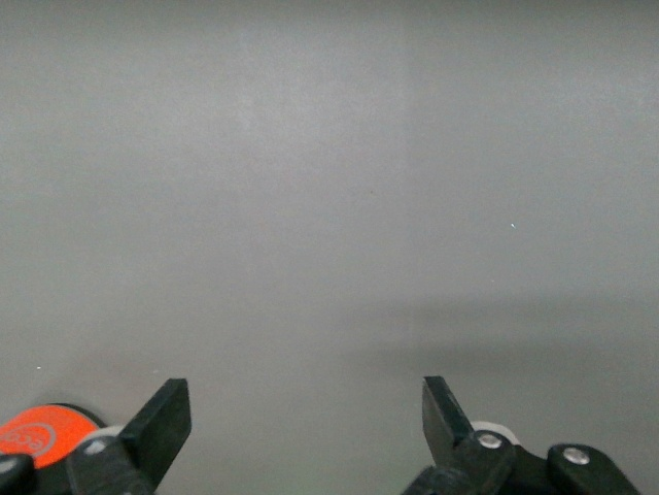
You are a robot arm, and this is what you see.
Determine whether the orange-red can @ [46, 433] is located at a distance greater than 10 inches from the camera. yes
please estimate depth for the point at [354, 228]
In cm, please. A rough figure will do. 54 centimetres
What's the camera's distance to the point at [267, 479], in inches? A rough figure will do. 24 inches
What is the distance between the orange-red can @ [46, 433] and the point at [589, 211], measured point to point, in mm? 794 millimetres
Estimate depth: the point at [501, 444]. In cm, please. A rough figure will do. 10 centimetres
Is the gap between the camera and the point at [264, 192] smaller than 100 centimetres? yes
